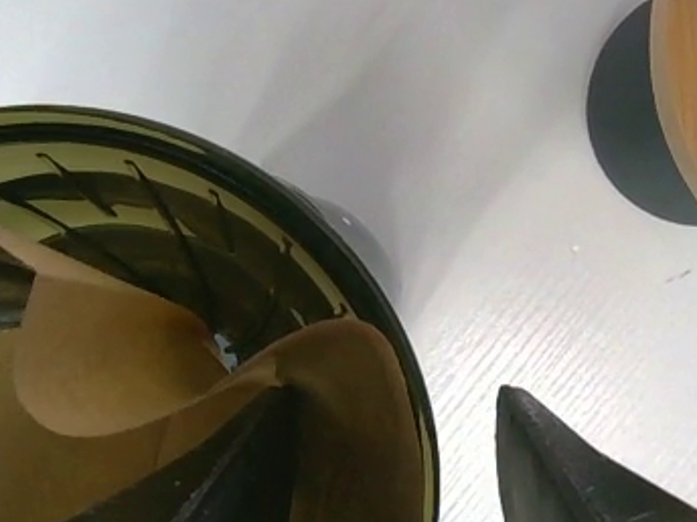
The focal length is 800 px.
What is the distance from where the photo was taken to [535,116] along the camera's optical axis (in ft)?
1.007

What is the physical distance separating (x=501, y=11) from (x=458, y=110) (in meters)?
0.041

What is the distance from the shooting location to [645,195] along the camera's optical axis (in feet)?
0.975

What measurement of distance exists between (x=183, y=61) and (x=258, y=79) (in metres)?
0.030

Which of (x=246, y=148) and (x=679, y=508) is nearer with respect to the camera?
(x=679, y=508)

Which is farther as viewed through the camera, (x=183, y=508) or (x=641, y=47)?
(x=641, y=47)

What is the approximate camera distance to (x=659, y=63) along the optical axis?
0.174m

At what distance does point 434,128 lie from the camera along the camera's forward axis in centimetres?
31.0

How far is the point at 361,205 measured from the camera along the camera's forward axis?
31.4 cm

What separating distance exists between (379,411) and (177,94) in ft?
0.722

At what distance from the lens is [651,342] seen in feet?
1.012

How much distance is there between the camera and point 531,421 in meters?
0.118

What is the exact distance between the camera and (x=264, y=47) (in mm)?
314

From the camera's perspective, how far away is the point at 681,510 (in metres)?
0.084

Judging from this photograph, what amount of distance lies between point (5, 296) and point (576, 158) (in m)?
0.241

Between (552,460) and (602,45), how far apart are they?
0.789 feet

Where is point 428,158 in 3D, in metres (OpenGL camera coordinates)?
(0.031, 0.040, -0.311)

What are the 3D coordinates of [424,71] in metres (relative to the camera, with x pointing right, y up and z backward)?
(0.030, 0.073, -0.309)

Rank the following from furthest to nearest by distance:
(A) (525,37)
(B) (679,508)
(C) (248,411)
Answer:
(A) (525,37), (C) (248,411), (B) (679,508)

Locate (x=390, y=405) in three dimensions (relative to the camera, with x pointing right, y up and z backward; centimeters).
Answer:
(0.7, -2.4, -12.8)

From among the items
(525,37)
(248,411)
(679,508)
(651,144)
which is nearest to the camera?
(679,508)

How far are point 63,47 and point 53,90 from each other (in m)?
0.017

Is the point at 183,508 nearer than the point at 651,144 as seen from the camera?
Yes
